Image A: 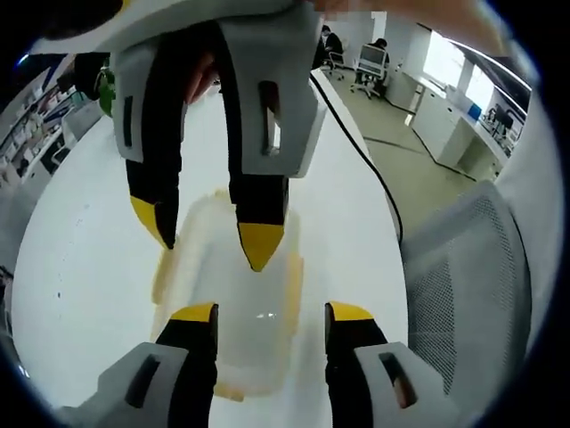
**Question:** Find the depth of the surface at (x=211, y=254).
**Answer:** 8.8in.

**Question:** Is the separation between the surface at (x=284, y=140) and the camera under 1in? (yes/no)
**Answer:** No.

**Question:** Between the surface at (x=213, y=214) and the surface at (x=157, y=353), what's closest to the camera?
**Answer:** The surface at (x=157, y=353).

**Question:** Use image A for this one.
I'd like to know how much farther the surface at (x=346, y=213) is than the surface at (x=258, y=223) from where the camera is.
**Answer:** 7.1in.

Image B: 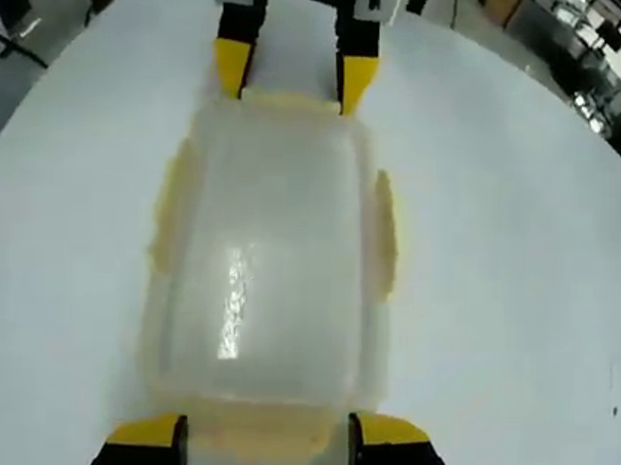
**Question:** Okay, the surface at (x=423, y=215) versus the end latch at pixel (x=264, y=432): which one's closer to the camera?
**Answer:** The end latch at pixel (x=264, y=432).

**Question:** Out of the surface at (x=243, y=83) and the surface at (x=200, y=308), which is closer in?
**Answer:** The surface at (x=200, y=308).

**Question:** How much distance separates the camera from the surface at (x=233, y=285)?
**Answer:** 5.5in.

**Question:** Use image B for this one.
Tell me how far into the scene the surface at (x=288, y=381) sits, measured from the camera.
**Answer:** 5.0in.

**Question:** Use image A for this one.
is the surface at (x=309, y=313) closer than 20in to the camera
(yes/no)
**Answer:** Yes.

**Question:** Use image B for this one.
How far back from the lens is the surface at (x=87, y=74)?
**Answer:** 7.2in.

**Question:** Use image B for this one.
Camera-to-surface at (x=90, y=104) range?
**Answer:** 6.7in.

